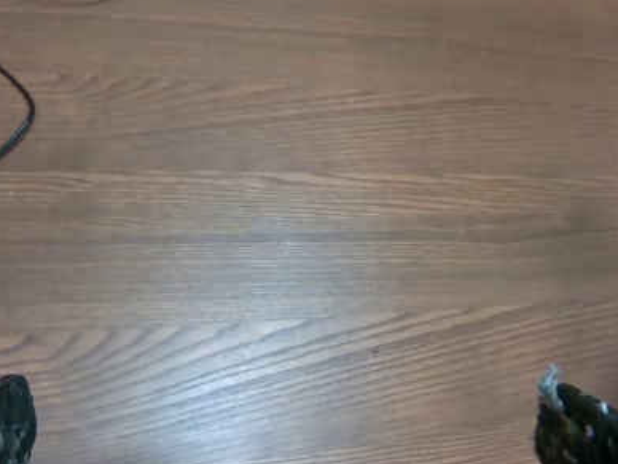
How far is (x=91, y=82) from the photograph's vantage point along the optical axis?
1.805ft

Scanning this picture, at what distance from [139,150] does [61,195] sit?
90 millimetres

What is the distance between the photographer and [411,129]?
0.64 m

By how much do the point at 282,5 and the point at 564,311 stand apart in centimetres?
50.8

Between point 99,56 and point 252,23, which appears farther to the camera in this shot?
point 252,23

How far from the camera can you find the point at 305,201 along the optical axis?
560mm

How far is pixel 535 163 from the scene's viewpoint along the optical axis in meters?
0.67

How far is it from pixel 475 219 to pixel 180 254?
13.34 inches

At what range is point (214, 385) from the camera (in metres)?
0.46

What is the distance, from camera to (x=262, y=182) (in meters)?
0.56

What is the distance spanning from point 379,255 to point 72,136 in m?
0.34

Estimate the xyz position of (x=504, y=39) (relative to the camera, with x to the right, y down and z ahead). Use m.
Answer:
(0.283, -0.280, 0.754)

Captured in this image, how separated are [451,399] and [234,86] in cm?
41.1

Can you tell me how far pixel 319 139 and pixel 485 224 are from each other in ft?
0.71

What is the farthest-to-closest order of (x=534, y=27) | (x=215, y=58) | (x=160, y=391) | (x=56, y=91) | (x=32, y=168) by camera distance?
(x=534, y=27) > (x=215, y=58) > (x=56, y=91) > (x=32, y=168) > (x=160, y=391)

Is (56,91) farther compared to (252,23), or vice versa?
(252,23)

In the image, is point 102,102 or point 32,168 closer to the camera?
point 32,168

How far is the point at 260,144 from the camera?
22.62 inches

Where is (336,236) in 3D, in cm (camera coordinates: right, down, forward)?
(2.9, 0.5, 55.3)

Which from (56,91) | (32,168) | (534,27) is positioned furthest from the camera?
(534,27)

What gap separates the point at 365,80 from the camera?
65.3 cm

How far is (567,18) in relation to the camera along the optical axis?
0.82m

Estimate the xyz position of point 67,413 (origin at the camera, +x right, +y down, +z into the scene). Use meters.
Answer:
(-0.200, 0.151, 0.422)
